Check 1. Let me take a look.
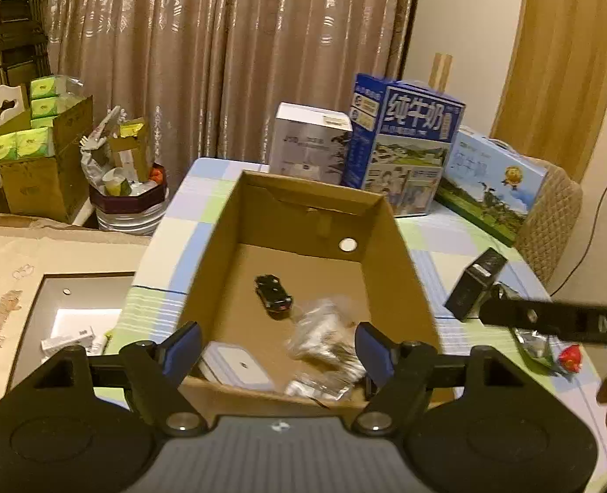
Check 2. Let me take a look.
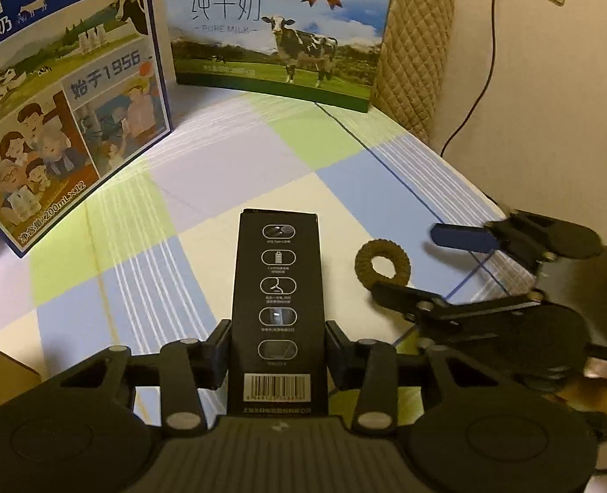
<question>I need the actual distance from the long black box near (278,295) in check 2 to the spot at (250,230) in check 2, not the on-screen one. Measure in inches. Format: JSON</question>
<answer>{"answer_in": 1.5}</answer>
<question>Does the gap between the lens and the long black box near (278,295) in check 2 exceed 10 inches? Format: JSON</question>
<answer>{"answer": false}</answer>
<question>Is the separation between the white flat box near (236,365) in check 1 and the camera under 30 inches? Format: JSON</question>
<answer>{"answer": true}</answer>
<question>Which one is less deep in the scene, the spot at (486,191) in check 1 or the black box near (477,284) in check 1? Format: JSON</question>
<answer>{"answer": "black box near (477,284) in check 1"}</answer>
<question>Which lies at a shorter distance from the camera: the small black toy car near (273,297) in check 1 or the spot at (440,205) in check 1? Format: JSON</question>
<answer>{"answer": "small black toy car near (273,297) in check 1"}</answer>
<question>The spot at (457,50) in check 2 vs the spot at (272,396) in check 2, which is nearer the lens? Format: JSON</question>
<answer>{"answer": "spot at (272,396) in check 2"}</answer>
